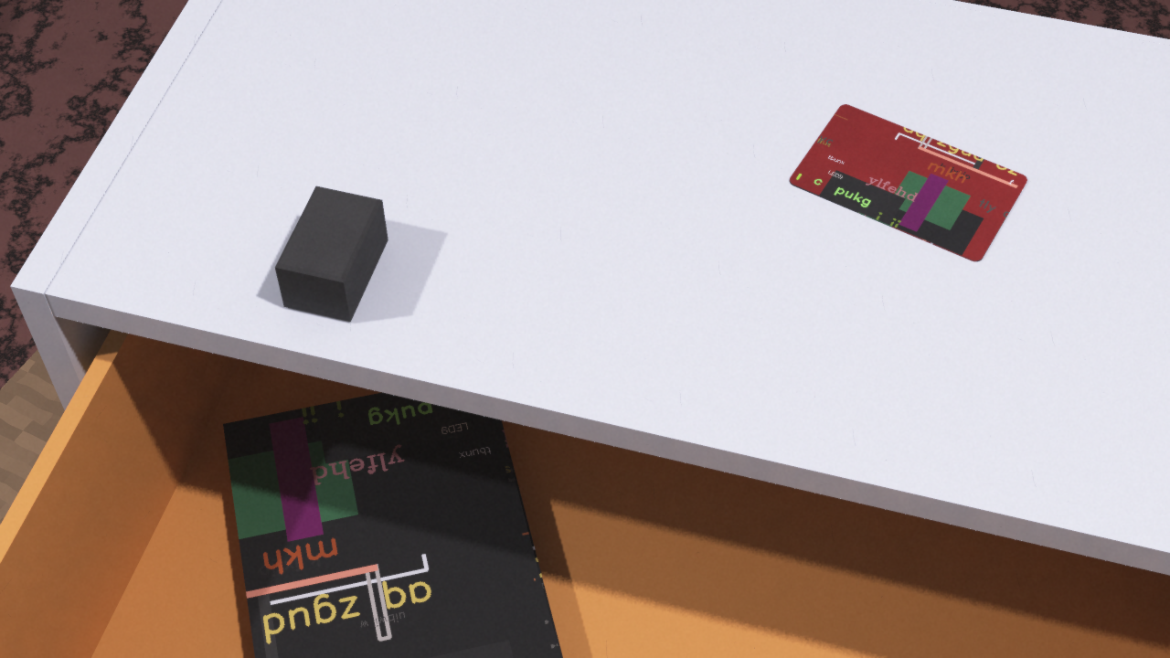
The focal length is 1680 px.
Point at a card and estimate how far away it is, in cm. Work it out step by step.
Location: (909, 182)
Opposite edges: (815, 141), (1004, 220)
Apparent size = √((1004 - 815)² + (220 - 141)²) = 205 px
Physical size ≈ 8.6 cm
Depth = focal length · physical size / apparent size = 1680 · 8.6 / 205 = 70.5 cm
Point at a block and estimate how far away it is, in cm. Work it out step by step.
Location: (332, 253)
Opposite edges: (305, 311), (358, 194)
Apparent size = √((358 - 305)² + (311 - 194)²) = 128 px
Physical size ≈ 5.0 cm
Depth = focal length · physical size / apparent size = 1680 · 5.0 / 128 = 65.6 cm
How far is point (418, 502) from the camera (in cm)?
76.9
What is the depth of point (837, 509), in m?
0.787
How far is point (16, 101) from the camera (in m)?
2.416
